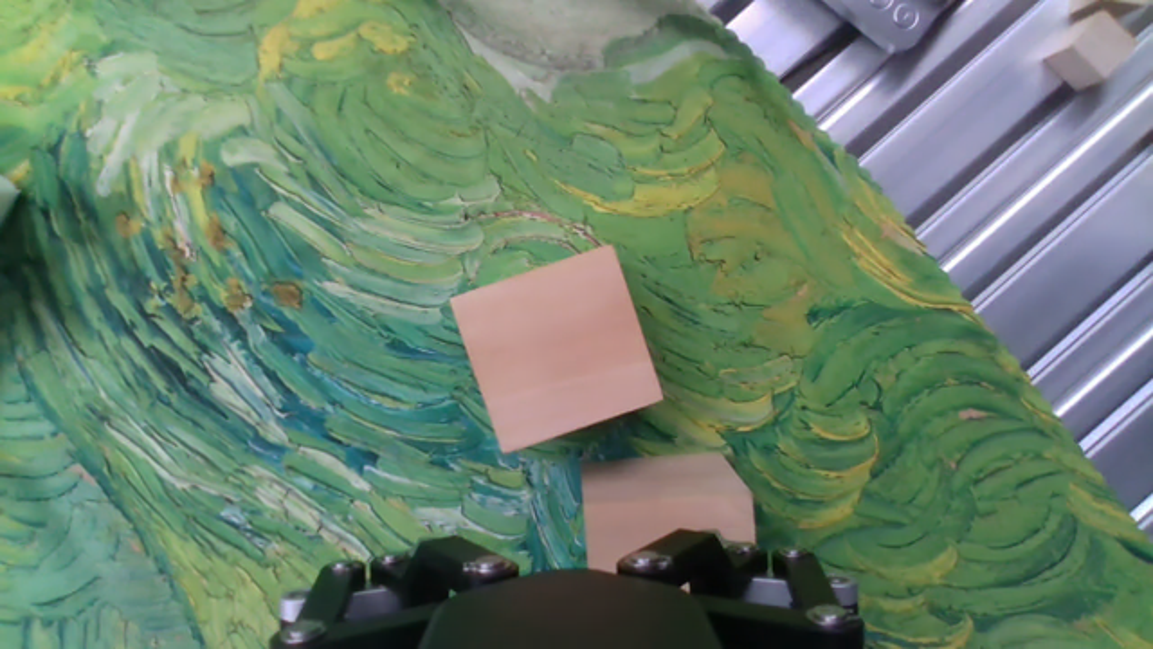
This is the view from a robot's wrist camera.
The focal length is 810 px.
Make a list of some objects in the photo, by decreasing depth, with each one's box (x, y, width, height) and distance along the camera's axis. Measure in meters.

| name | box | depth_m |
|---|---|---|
| gray metal part | [735, 0, 418, 534] | 0.347 |
| green painted cloth | [0, 0, 1153, 647] | 0.337 |
| wooden cube | [1045, 11, 92, 79] | 0.329 |
| wooden cube | [582, 454, 175, 117] | 0.289 |
| wooden cube | [450, 247, 211, 205] | 0.282 |

